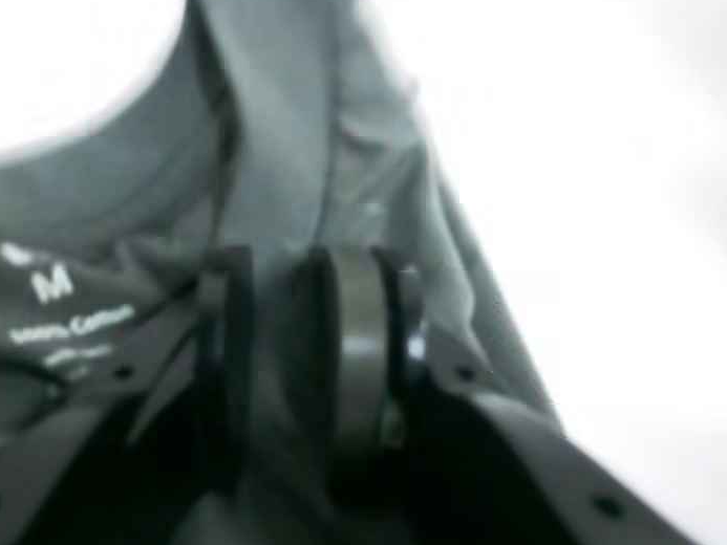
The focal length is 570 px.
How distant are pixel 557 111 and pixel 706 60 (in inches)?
1.44

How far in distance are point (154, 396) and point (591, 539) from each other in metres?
0.056

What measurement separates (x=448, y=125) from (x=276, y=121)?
49 mm

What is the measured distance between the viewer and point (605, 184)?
0.510 feet

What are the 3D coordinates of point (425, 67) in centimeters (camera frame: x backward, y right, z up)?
(-15.7, 1.5, 5.3)

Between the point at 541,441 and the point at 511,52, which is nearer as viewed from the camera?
the point at 541,441

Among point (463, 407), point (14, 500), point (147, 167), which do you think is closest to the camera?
point (14, 500)

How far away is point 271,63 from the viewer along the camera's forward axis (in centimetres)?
13.3

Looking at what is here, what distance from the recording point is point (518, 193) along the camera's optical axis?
0.153 m

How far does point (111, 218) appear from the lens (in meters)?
0.124

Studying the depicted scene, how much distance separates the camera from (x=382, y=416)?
89 mm

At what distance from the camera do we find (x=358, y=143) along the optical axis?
0.427 feet

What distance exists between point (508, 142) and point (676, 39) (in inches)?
1.82

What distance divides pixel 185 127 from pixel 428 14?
7.4cm

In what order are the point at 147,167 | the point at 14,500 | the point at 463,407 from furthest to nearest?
the point at 147,167, the point at 463,407, the point at 14,500

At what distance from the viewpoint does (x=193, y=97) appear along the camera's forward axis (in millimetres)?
133

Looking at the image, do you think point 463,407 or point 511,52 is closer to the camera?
point 463,407

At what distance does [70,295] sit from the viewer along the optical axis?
0.375 ft

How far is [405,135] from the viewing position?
0.131 meters

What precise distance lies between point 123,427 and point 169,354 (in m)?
0.016

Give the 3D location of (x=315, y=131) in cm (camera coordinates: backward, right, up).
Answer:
(-13.0, -1.1, 3.1)

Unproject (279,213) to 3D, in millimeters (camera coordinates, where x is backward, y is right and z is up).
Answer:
(-123, -18, 13)
